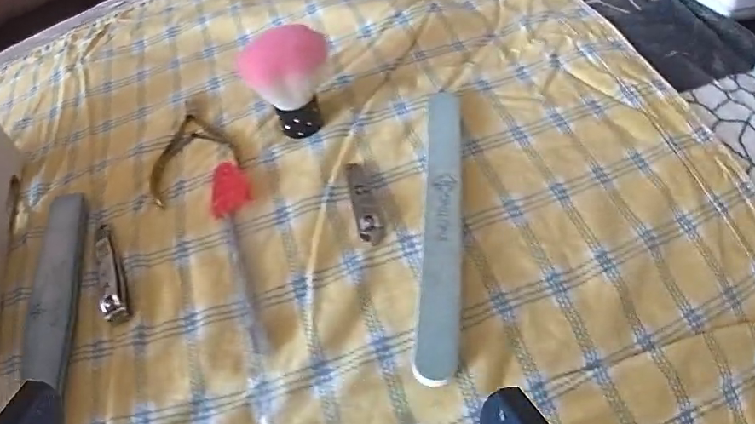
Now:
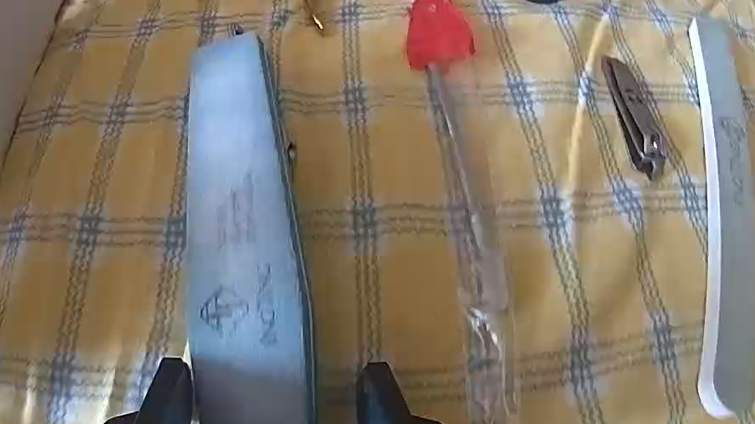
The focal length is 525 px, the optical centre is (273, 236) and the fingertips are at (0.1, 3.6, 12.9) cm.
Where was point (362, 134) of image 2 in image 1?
[187, 270]
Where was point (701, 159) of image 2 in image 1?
[420, 214]
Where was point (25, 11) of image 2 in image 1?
out of view
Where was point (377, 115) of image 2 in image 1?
[195, 256]
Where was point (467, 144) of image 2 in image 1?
[246, 260]
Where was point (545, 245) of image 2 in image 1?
[294, 309]
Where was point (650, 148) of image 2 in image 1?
[367, 225]
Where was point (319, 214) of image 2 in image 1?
[164, 325]
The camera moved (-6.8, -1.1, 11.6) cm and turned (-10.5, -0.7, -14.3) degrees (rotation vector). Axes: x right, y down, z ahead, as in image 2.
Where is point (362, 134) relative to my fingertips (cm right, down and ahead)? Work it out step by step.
Same point in image 1: (187, 270)
Lens distortion: small
With the camera's turn undone = (187, 270) rotated by (10.5, 0.7, 14.3) degrees = (199, 153)
Parallax in x = 199 - 362 = -163 px
Pixels from centre = 199 - 273 = -74 px
Depth = (focal length * move right - pixels from centre * move ahead) / parallax = (525 * (-6.8) - (-74) * 11.6) / (-163) = (-3570 - (-858.4)) / (-163) = -2711.6 / (-163) = 16.6 cm
Right of the camera = (x - centre x) * depth / focal length = (362 - 273) * 16.6 / 525 = 2.8 cm
Down from the camera = (y - centre y) * depth / focal length = (134 - 236) * 16.6 / 525 = -3.2 cm
From the fingertips = (right, down, depth) - fingertips = (2.8, -3.2, 16.6) - (0.1, 3.6, 12.9) = (2.7, -6.8, 3.7) cm
Would the fingertips close on that exact spot? no
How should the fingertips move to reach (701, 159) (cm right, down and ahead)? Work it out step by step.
Same point in image 1: (420, 214)
Lens distortion: too large to triangulate
Depth: about 13.8 cm
Right of the camera: about 15.1 cm
Down from the camera: about -2.7 cm
From the fingertips = (right, down, depth) - fingertips = (15.1, -2.7, 13.8) - (0.1, 3.6, 12.9) = (15.0, -6.3, 0.9) cm
Would the fingertips close on that exact spot? no
